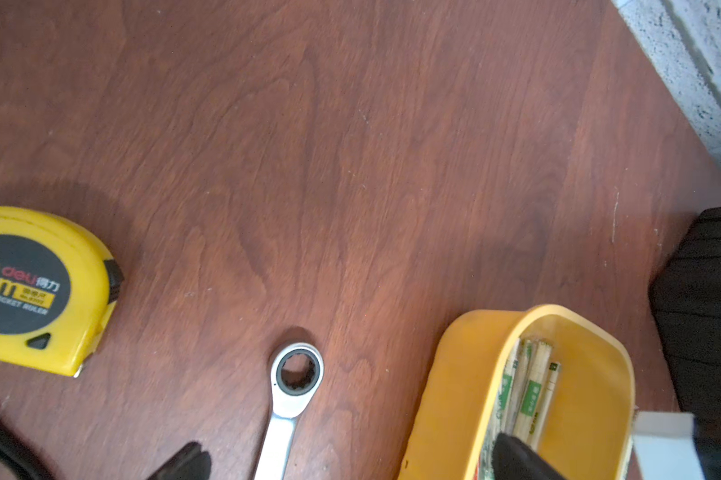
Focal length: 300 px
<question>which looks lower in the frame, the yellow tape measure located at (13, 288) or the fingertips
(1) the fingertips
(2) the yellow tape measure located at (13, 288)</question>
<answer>1</answer>
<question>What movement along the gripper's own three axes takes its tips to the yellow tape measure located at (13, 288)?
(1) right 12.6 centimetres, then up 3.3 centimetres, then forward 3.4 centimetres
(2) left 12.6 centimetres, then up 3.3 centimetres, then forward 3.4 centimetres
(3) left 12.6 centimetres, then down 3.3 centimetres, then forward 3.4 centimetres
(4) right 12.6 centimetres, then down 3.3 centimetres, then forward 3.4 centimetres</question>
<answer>2</answer>
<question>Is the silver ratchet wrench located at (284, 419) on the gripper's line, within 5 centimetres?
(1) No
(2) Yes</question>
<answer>1</answer>
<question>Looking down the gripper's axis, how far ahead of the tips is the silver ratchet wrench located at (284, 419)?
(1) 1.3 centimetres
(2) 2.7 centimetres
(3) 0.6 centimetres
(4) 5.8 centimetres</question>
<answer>4</answer>
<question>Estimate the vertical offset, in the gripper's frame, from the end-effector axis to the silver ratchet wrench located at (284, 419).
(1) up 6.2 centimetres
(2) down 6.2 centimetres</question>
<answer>2</answer>
